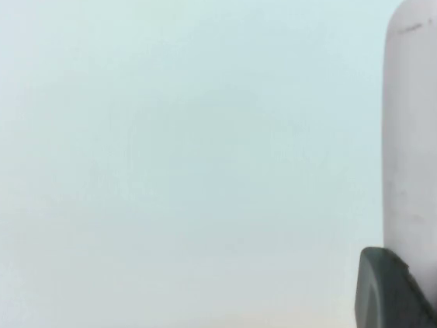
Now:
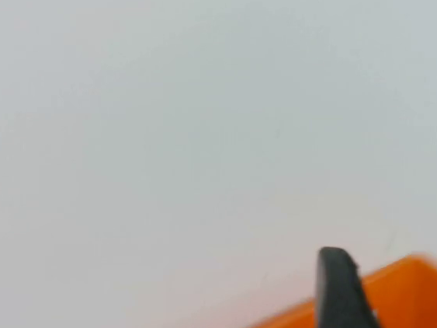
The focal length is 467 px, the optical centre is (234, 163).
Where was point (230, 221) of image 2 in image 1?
[255, 295]
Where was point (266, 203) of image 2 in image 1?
[290, 288]
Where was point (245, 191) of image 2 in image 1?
[276, 273]
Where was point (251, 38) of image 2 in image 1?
[318, 152]
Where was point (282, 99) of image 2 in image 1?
[328, 206]
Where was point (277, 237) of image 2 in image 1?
[290, 319]
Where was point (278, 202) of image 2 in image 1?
[300, 290]
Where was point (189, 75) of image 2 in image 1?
[260, 169]
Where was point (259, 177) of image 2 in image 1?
[291, 265]
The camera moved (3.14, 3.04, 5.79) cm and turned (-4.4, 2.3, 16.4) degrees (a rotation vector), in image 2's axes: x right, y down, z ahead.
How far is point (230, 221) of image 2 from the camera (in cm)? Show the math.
Same point in image 1: (255, 295)
Lens distortion: small
Corrected for the turn = (255, 295) rotated by (4.4, -2.3, -16.4) degrees = (267, 249)
Parallax in x = 267 - 230 = 37 px
Pixels from centre = 267 - 234 = 33 px
Depth = (focal length × move right - pixels from centre × move ahead) / parallax = (467 × 3.14 - 33 × 5.79) / 37 = (1466.38 - 191.07) / 37 = 1275.31 / 37 = 34.5 cm
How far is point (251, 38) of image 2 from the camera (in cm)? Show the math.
Same point in image 1: (318, 152)
Lens distortion: small
Corrected for the turn = (318, 152) rotated by (4.4, -2.3, -16.4) degrees = (288, 96)
Parallax in y = 96 - 38 = 58 px
Pixels from centre = 96 - 163 = -67 px
Depth = (focal length × move down - pixels from centre × move ahead) / parallax = (467 × 3.04 - (-67) × 5.79) / 58 = (1419.68 - (-387.93)) / 58 = 1807.61 / 58 = 31.2 cm
